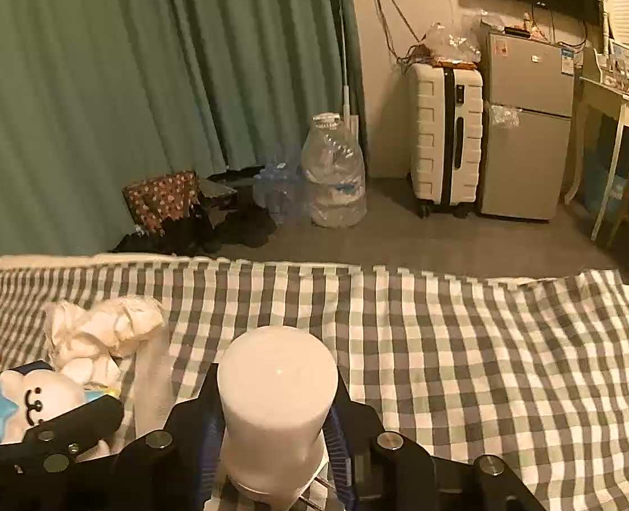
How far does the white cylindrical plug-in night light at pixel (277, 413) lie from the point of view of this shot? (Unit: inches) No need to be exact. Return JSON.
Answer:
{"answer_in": 3}
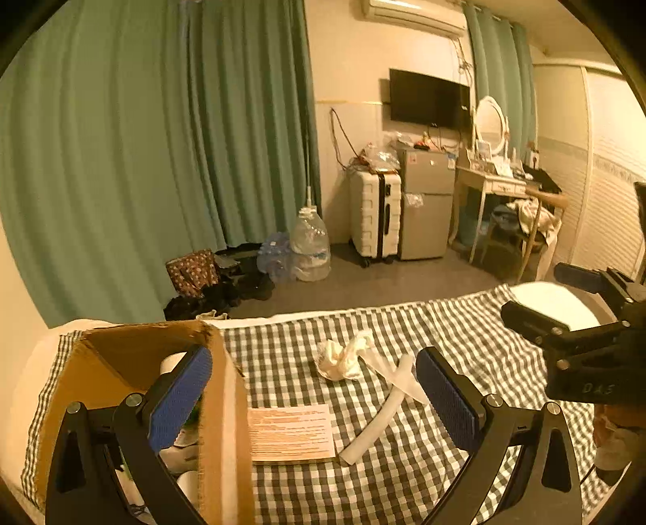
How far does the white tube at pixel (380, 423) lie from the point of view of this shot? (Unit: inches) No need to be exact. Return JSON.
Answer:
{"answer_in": 10}
